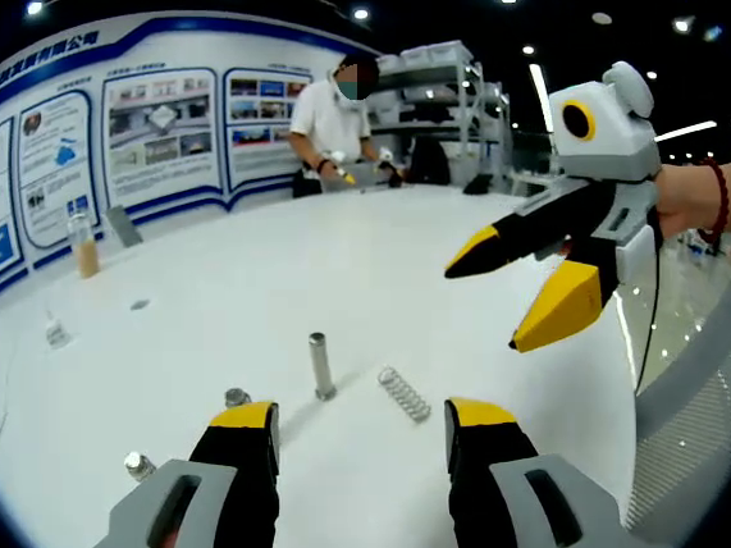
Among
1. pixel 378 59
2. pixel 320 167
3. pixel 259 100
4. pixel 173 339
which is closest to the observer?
pixel 173 339

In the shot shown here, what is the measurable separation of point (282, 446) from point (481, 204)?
1.102 meters

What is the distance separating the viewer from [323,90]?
4.015 ft

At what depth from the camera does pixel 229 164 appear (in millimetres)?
1921

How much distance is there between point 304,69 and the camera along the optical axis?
6.903ft

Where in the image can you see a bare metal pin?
[320,365]

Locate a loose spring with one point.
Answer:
[406,393]

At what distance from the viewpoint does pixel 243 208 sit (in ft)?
7.087

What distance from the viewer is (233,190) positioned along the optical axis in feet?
6.654

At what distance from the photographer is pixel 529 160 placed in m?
4.104

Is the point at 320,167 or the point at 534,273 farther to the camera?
the point at 320,167

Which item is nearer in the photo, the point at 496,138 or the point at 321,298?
the point at 321,298

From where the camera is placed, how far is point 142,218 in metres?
1.468

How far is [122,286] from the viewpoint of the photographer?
1.289 feet

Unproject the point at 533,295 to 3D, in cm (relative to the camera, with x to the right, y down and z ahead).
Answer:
(23.7, 2.9, 33.1)

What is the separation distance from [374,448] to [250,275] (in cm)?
34.9

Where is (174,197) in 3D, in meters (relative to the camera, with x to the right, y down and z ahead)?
(-1.444, -0.585, 1.637)

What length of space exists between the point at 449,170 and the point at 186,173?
217.6cm

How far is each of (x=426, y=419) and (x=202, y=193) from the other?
2.245 meters
